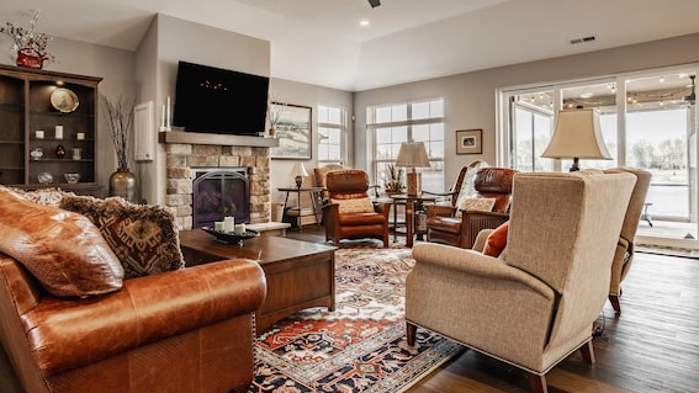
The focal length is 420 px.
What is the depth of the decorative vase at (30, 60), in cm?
456.2
